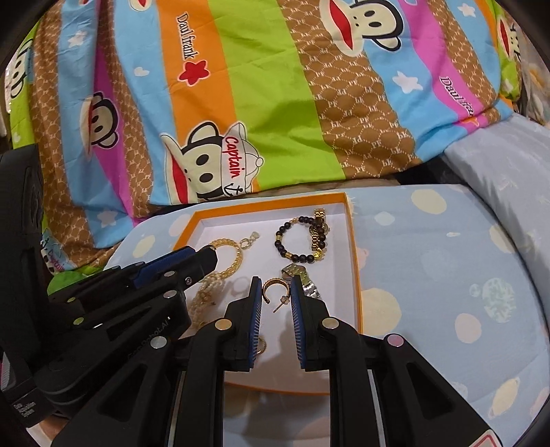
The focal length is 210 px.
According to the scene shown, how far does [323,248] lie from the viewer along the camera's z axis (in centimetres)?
22.3

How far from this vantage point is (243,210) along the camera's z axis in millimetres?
281

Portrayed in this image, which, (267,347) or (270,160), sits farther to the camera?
(270,160)

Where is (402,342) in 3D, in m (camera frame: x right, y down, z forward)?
(0.048, 0.042, 0.062)

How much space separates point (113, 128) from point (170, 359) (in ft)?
2.231

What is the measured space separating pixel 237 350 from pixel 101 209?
2.076 ft

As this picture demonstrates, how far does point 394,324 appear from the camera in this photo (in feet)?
0.472

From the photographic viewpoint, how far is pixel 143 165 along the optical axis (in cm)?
45.0

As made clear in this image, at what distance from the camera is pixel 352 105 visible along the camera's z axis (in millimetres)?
315

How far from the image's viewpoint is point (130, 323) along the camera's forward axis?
0.219 feet

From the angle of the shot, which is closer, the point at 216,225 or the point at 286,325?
the point at 286,325

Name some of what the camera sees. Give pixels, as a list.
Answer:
- earring (274, 287)

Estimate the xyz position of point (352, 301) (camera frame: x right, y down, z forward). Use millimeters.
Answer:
(67, 62, 172)

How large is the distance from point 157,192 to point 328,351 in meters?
0.486

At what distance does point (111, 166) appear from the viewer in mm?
462

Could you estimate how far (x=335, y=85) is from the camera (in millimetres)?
311

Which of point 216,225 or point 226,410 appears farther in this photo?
point 216,225

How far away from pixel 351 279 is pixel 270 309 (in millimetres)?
81
